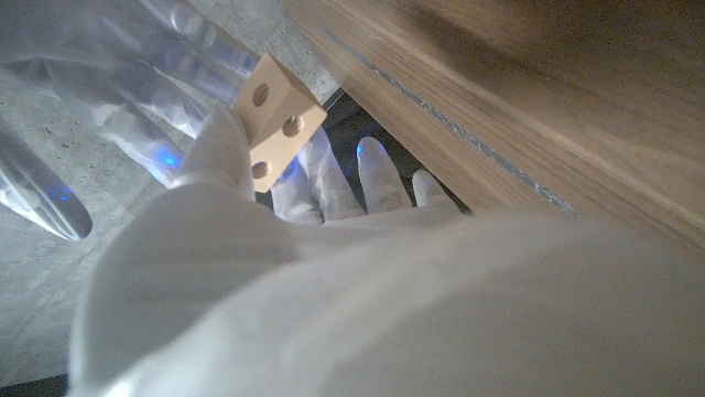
**What's the camera's distance to the wooden block located at 274,121?**
About 11.1 centimeters.

**i need the depth for the point at 117,194**
About 67.5 centimeters.

**How far into the scene is the point at 430,40, counting from the camera?**
About 20.7 centimeters.

**Camera distance of the point at 266,106?**
About 11.1 centimeters.

